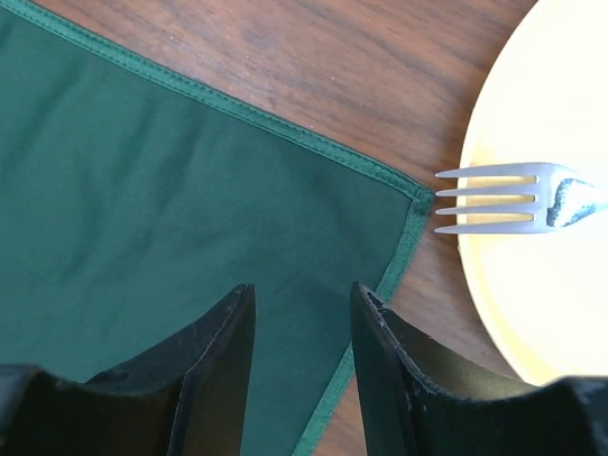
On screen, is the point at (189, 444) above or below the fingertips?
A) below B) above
A
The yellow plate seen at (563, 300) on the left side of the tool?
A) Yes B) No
B
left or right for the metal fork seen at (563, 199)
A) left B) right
B
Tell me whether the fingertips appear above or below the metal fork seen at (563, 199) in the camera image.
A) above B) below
B
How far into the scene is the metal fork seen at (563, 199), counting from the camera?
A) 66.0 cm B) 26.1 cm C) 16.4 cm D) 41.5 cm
C
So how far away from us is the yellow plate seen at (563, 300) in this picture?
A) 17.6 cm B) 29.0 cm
A
